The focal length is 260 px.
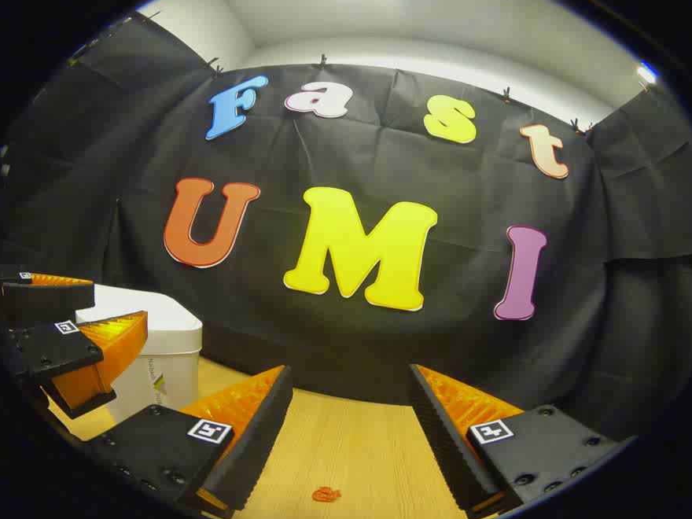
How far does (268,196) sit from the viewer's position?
695mm

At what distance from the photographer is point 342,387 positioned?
0.640 m

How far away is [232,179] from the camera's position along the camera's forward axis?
703 mm

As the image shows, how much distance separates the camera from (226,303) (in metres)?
0.652

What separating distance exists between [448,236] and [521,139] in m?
0.589

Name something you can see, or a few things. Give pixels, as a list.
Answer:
- small reddish-orange crumpled paper (325, 494)

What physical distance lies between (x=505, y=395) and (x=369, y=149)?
1.013m

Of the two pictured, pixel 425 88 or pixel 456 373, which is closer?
pixel 456 373

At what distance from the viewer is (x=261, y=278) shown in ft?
2.168

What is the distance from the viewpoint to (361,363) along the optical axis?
0.635 metres

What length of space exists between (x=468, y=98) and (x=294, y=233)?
89.1 centimetres

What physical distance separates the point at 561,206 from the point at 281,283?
3.218 feet

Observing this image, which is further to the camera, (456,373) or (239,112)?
(239,112)

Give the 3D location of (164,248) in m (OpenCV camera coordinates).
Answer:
(-0.604, -0.039, 0.680)

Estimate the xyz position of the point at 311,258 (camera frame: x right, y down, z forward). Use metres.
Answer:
(-0.093, -0.003, 0.660)

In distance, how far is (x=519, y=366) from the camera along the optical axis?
1.967 feet

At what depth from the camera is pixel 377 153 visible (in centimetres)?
69.3
